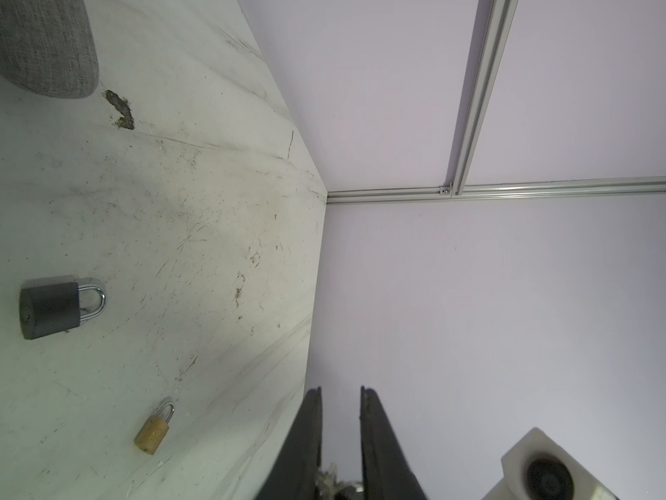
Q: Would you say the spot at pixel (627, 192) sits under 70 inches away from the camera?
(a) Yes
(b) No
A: a
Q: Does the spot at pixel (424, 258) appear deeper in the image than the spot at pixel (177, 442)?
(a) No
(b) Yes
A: b
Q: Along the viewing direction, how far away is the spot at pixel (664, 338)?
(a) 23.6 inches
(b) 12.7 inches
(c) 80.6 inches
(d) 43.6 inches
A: a
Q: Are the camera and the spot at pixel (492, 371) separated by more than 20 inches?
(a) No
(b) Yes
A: b
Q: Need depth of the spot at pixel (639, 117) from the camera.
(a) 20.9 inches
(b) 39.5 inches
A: a
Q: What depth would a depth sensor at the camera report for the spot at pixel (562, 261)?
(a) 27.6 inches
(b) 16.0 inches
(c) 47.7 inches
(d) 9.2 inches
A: a
